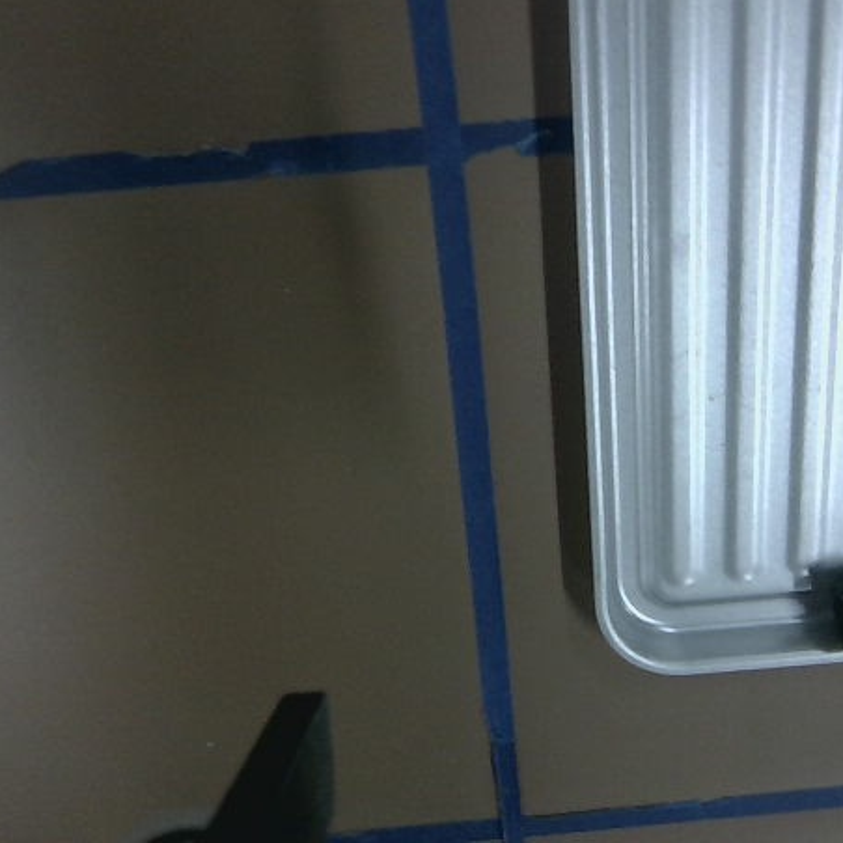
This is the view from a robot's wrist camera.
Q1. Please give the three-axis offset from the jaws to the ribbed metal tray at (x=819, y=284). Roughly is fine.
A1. right by 70 millimeters; up by 79 millimeters; forward by 91 millimeters

